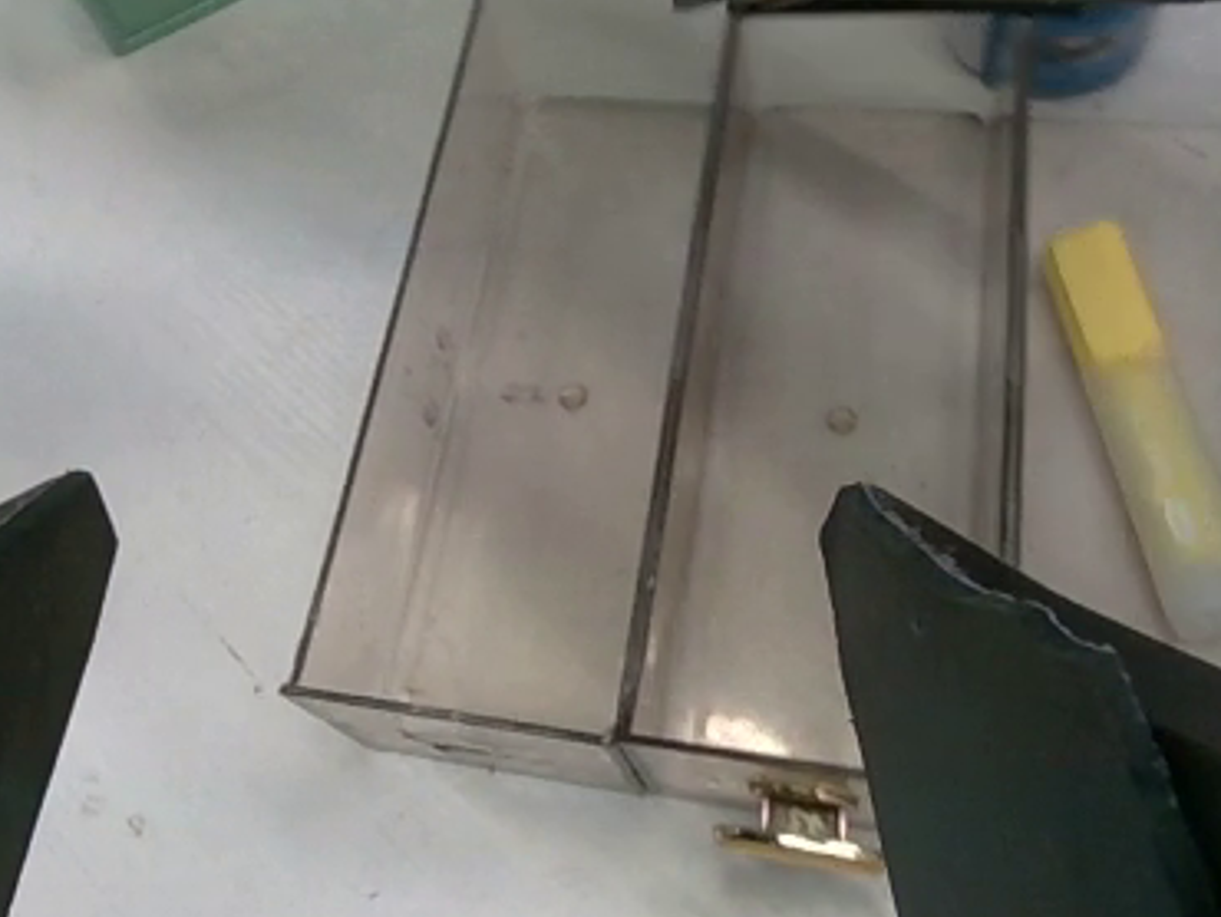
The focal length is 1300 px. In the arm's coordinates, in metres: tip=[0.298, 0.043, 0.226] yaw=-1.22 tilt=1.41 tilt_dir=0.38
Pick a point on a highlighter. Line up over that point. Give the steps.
Highlighter: at (1143, 430)
Where the gripper would land: (628, 841)
Gap right in the picture ≈ 0.143 m
Gap up in the picture ≈ 0.099 m
Picture right, in the arm's axes = (cos(yaw), sin(yaw)) = (cos(-1.22), sin(-1.22)) = (0.344, -0.939)
Picture up, in the arm's axes = (-sin(yaw), cos(yaw)) = (0.939, 0.344)
Move = gap right × picture right + gap up × picture up = 0.143 × (0.344, -0.939) + 0.099 × (0.939, 0.344) = (0.142, -0.100) m
Target = tip + move = (0.298, 0.043) + (0.142, -0.100) = (0.440, -0.057) m
Distance to move = √(0.142² + (-0.100)²) = 0.174 m
Lined up before the move (within 0.02 m)? 0.174 ≥ 0.02, so no
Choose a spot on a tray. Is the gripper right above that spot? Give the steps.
Tray: at (787, 417)
Where the gripper would land: (628, 841)
Gap right in the picture ≈ 0.050 m
Gap up in the picture ≈ 0.116 m
Picture right, in the arm's axes = (cos(yaw), sin(yaw)) = (cos(-1.22), sin(-1.22)) = (0.344, -0.939)
Picture up, in the arm's axes = (-sin(yaw), cos(yaw)) = (0.939, 0.344)
Move = gap right × picture right + gap up × picture up = 0.050 × (0.344, -0.939) + 0.116 × (0.939, 0.344) = (0.126, -0.007) m
Target = tip + move = (0.298, 0.043) + (0.126, -0.007) = (0.424, 0.036) m
Distance to move = √(0.126² + (-0.007)²) = 0.126 m
Lined up (within 0.02 m)? 0.126 ≥ 0.02, so no
